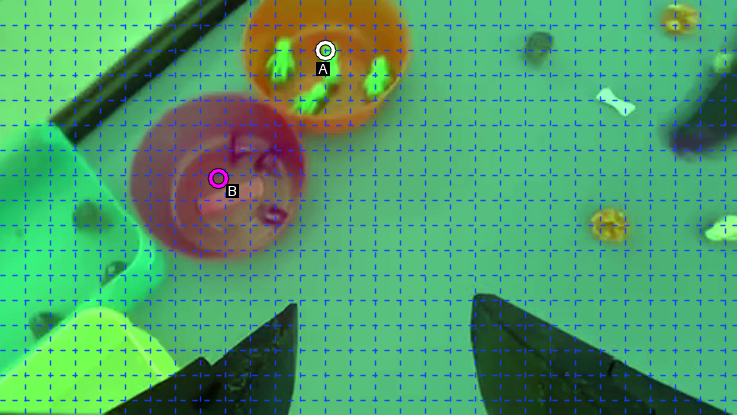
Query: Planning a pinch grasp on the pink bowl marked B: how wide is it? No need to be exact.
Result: 119 millimetres
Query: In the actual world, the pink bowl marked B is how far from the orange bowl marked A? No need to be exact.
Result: 127 millimetres
